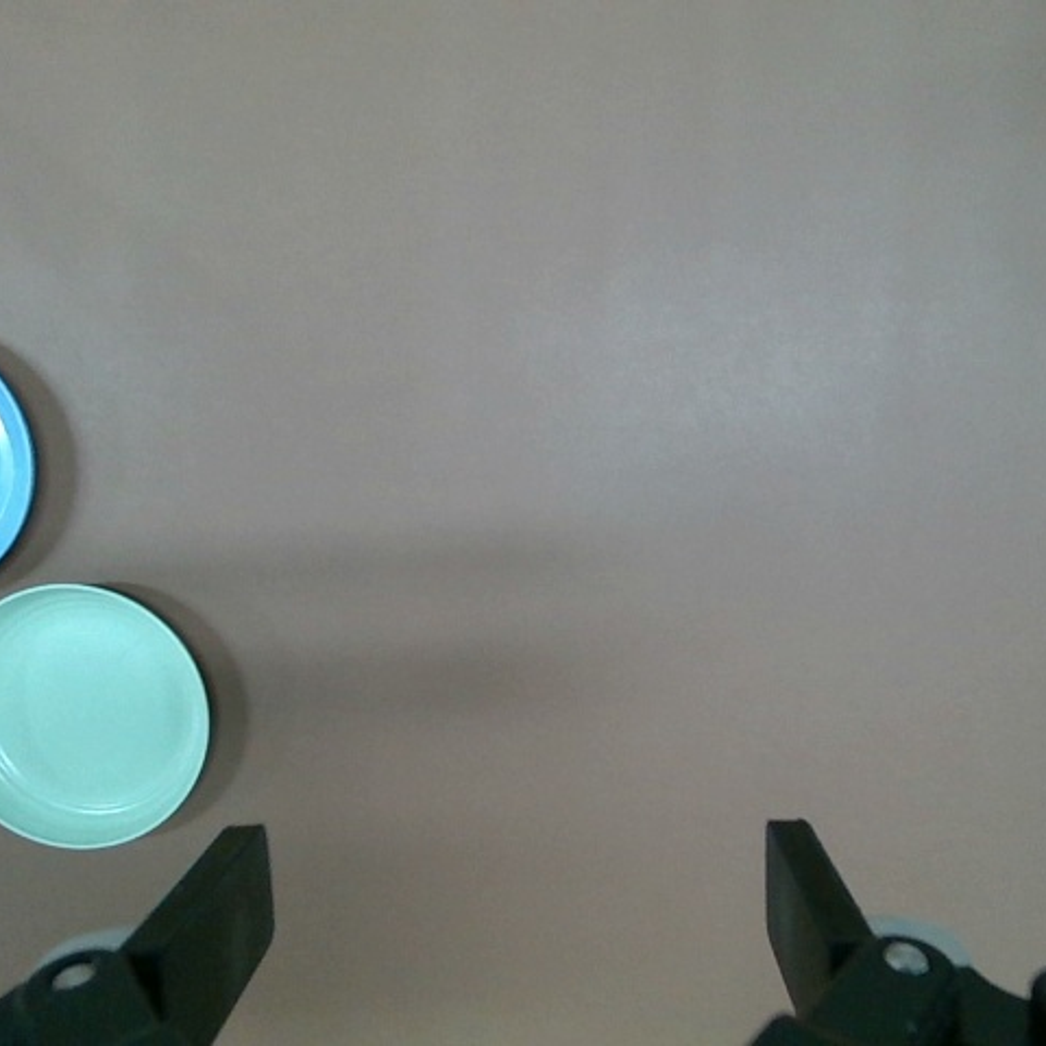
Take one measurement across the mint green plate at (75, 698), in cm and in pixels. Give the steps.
True size ~ 19.5 cm
Edges: (74, 585), (74, 846)
Size in the image = 846 - 585 = 261 px
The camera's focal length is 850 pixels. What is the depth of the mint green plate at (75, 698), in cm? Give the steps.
Depth = focal length * true size / size in the image = 850 * 19.5 / 261 = 63.5 cm
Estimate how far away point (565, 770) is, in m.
0.632
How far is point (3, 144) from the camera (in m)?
0.590
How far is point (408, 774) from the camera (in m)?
0.635
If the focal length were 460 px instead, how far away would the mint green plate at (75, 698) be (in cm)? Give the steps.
Depth = focal length * true size / size in the image = 460 * 19.5 / 261 = 34.4 cm
